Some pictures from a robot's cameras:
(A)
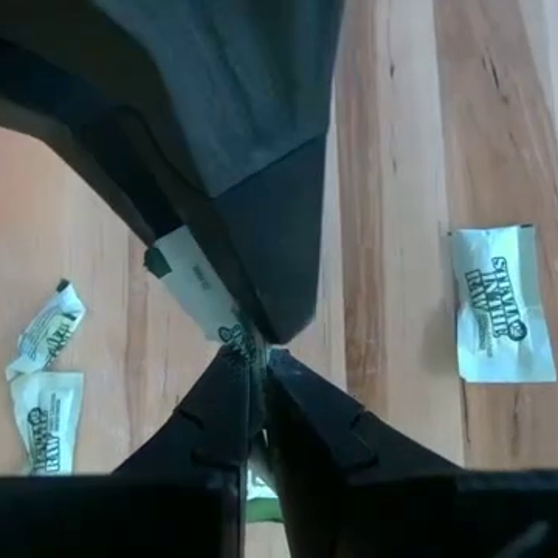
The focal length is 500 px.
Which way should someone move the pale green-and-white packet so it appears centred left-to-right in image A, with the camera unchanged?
left
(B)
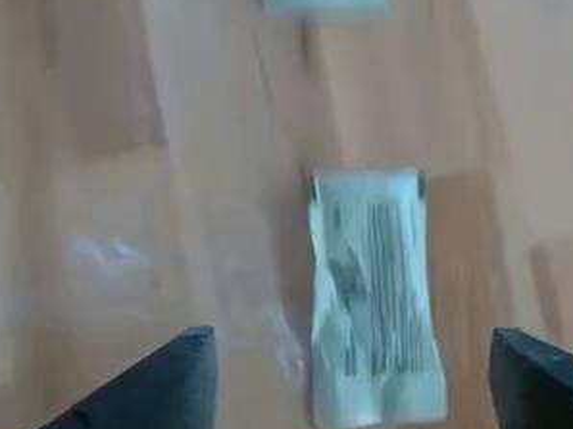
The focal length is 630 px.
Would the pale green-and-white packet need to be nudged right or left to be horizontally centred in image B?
left
